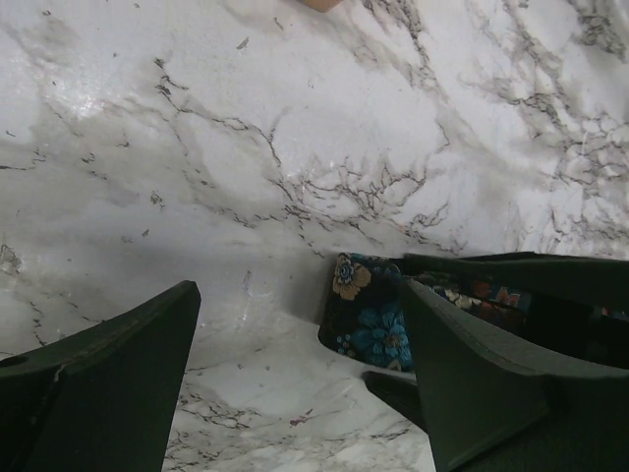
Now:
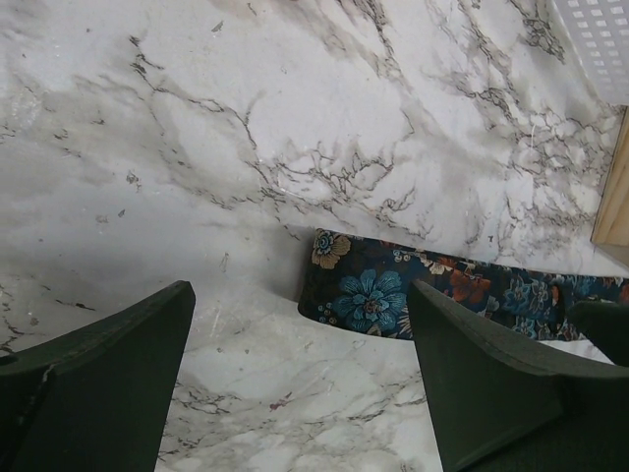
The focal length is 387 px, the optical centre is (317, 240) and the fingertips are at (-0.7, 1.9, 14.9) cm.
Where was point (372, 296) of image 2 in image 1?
[392, 330]
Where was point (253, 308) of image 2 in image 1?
[274, 325]
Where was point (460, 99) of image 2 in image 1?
[502, 107]
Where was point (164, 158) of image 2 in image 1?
[187, 178]
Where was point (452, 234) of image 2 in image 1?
[488, 250]
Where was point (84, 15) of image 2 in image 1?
[111, 40]
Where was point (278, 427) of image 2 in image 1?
[298, 443]
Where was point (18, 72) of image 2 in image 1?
[48, 99]
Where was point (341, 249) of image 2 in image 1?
[361, 281]
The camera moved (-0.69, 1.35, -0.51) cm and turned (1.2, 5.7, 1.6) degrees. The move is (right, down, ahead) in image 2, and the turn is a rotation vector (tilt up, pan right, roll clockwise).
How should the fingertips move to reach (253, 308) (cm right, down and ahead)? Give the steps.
Match in image 1: (274, 325)
Lens distortion: small
Without the rotation = (274, 325) rotated by (-1.2, -5.7, -1.6) degrees = (237, 337)
Shift in y = 337 - 308 = 29 px
Pixels from centre = 337 - 240 = 97 px
Depth = (focal length * move down - pixels from centre * move ahead) / shift = (387 * 1.35 - 97 * (-0.51)) / 29 = (522.45 - (-49.47)) / 29 = 571.92 / 29 = 19.7 cm
Right of the camera = (x - centre x) * depth / focal length = (253 - 317) * 19.7 / 387 = -3.3 cm
Down from the camera = (y - centre y) * depth / focal length = (308 - 240) * 19.7 / 387 = 3.5 cm
Offset = (right, down, depth) - fingertips = (-3.3, 3.5, 19.7) - (-0.7, 1.9, 14.9) = (-2.6, 1.6, 4.8) cm
Between the fingers? no
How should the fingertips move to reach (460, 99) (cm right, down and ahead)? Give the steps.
Match in image 1: (502, 107)
Lens distortion: small
Without the rotation = (502, 107) rotated by (-1.2, -5.7, -1.6) degrees = (452, 117)
Shift in y = 117 - 99 = 18 px
Pixels from centre = 117 - 240 = -123 px
Depth = (focal length * move down - pixels from centre * move ahead) / shift = (387 * 1.35 - (-123) * (-0.51)) / 18 = (522.45 - 62.73) / 18 = 459.72 / 18 = 25.5 cm
Right of the camera = (x - centre x) * depth / focal length = (460 - 317) * 25.5 / 387 = 9.4 cm
Down from the camera = (y - centre y) * depth / focal length = (99 - 240) * 25.5 / 387 = -9.3 cm
Offset = (right, down, depth) - fingertips = (9.4, -9.3, 25.5) - (-0.7, 1.9, 14.9) = (10.1, -11.2, 10.6) cm
Between the fingers? no
